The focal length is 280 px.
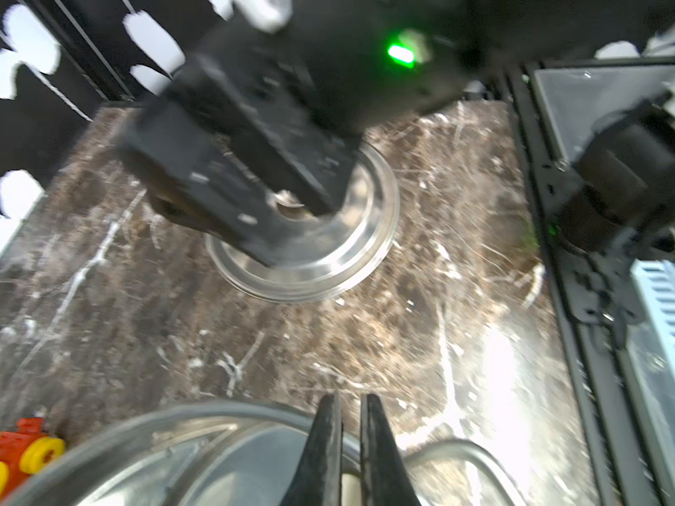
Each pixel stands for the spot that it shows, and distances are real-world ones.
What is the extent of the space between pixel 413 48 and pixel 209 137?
0.068 metres

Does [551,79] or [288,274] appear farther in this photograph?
[551,79]

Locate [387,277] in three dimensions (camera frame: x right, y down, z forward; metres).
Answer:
(0.060, 0.026, 0.331)

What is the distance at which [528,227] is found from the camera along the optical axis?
33.5cm

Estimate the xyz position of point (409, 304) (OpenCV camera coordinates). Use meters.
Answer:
(0.081, 0.054, 0.314)

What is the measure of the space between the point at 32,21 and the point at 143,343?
1.737 feet

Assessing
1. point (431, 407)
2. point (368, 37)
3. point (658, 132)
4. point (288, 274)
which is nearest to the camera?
point (368, 37)

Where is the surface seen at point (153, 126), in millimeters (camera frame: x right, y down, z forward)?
(-53, -34, 83)

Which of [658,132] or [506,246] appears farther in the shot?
[506,246]

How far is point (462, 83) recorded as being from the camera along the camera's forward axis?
83 mm

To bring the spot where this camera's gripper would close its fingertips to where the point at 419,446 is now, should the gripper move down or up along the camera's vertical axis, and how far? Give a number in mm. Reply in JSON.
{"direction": "down", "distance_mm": 117}

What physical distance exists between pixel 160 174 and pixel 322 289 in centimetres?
25.7

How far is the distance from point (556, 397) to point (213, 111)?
0.342m

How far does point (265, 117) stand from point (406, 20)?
4.7 centimetres

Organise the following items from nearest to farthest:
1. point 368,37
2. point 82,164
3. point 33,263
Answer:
point 368,37
point 33,263
point 82,164

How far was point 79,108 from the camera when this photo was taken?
538mm

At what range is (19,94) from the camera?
45.4 centimetres

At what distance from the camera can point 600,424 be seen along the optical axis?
0.818 feet

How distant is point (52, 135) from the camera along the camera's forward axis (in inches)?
19.67

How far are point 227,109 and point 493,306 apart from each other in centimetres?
31.2

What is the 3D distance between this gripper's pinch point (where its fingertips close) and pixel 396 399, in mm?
207

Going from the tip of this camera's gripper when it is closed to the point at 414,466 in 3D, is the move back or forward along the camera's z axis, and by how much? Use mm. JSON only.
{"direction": "forward", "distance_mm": 157}

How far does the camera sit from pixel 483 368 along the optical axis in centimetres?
27.8

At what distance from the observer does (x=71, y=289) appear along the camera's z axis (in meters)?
0.378

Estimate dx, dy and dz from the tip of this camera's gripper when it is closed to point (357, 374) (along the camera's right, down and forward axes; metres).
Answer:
(0.017, 0.068, 0.195)

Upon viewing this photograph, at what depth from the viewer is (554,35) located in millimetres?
67

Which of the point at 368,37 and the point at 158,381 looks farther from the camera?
the point at 158,381
